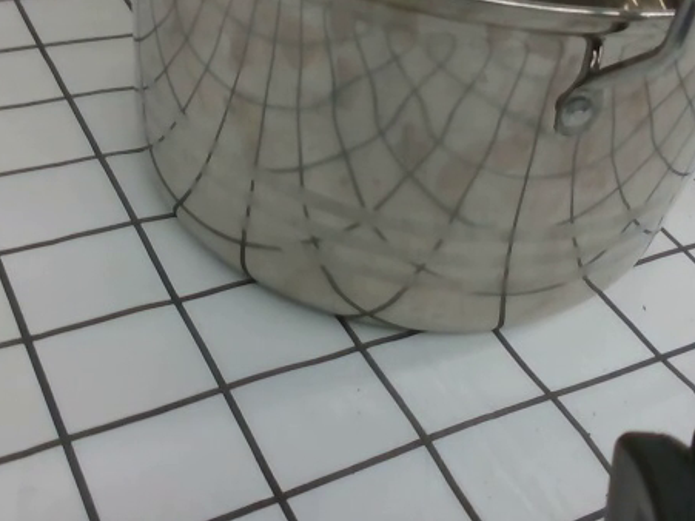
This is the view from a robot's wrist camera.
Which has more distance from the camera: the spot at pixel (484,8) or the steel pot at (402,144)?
the steel pot at (402,144)
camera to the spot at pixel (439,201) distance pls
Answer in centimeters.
26.2 cm
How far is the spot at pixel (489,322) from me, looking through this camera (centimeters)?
30.4 cm
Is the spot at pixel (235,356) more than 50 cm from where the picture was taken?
nope
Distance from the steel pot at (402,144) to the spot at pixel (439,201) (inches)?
0.9 in
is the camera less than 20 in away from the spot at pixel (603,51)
yep
